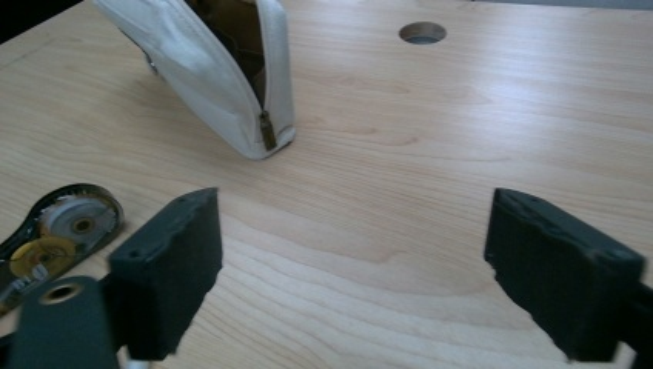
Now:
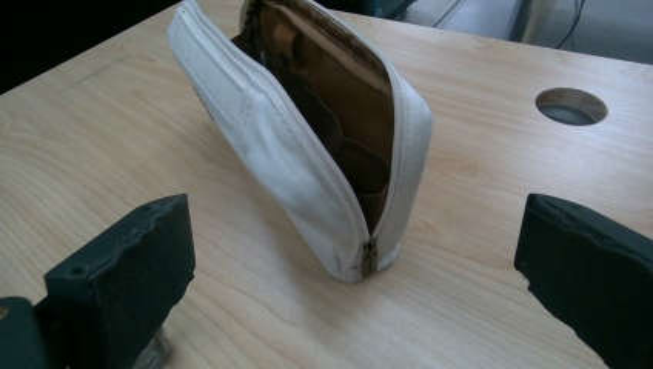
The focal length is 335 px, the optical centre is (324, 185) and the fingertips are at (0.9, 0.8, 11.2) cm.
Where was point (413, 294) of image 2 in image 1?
[306, 158]
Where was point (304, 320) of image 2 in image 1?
[226, 187]
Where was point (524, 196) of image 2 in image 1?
[385, 90]
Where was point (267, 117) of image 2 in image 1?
[169, 15]
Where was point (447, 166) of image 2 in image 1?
[332, 81]
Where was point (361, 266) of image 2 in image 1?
[263, 140]
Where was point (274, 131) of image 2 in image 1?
[176, 24]
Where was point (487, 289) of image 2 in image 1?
[357, 147]
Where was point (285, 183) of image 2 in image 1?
[187, 56]
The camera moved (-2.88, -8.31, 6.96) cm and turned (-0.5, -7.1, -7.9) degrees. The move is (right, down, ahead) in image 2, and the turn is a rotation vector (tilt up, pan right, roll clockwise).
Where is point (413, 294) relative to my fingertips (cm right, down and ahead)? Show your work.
Same point in image 1: (306, 158)
Lens distortion: small
With the camera's turn undone = (306, 158) rotated by (0.5, 7.1, 7.9) degrees = (352, 156)
Shift in y = 156 - 294 = -138 px
Pixels from centre = 156 - 185 = -29 px
Depth = (focal length * move down - pixels from centre * move ahead) / shift = (335 * (-8.31) - (-29) * 6.96) / (-138) = (-2783.85 - (-201.84)) / (-138) = -2582.01 / (-138) = 18.7 cm
Right of the camera = (x - centre x) * depth / focal length = (413 - 324) * 18.7 / 335 = 5.0 cm
Down from the camera = (y - centre y) * depth / focal length = (294 - 185) * 18.7 / 335 = 6.1 cm
Offset = (right, down, depth) - fingertips = (5.0, 6.1, 18.7) - (0.9, 0.8, 11.2) = (4.1, 5.3, 7.5) cm
Between the fingers? no
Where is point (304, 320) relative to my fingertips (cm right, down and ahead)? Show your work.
Same point in image 1: (226, 187)
Lens distortion: small
With the camera's turn undone = (226, 187) rotated by (0.5, 7.1, 7.9) degrees = (270, 174)
Shift in y = 174 - 320 = -146 px
Pixels from centre = 174 - 185 = -11 px
Depth = (focal length * move down - pixels from centre * move ahead) / shift = (335 * (-8.31) - (-11) * 6.96) / (-146) = (-2783.85 - (-76.56)) / (-146) = -2707.29 / (-146) = 18.5 cm
Right of the camera = (x - centre x) * depth / focal length = (304 - 324) * 18.5 / 335 = -1.1 cm
Down from the camera = (y - centre y) * depth / focal length = (320 - 185) * 18.5 / 335 = 7.5 cm
Offset = (right, down, depth) - fingertips = (-1.1, 7.5, 18.5) - (0.9, 0.8, 11.2) = (-2.0, 6.7, 7.3) cm
Between the fingers? no
